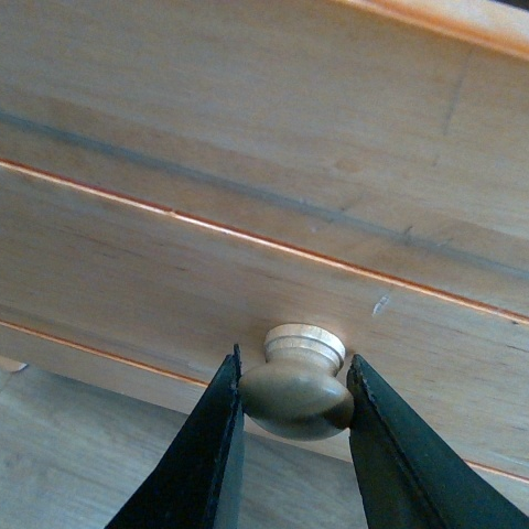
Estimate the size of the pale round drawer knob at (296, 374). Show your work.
Physical size: about 2.3 cm
Edges: (296, 324), (296, 439)
Size in the image = 439 - 324 = 115 px
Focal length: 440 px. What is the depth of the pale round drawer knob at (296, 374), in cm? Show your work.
Depth = focal length * physical size / size in the image = 440 * 2.3 / 115 = 8.8 cm
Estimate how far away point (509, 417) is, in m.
0.105
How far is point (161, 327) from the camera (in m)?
0.110
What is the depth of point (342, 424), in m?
0.086
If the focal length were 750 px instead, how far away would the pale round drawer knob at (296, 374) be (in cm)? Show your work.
Depth = focal length * physical size / size in the image = 750 * 2.3 / 115 = 15.0 cm
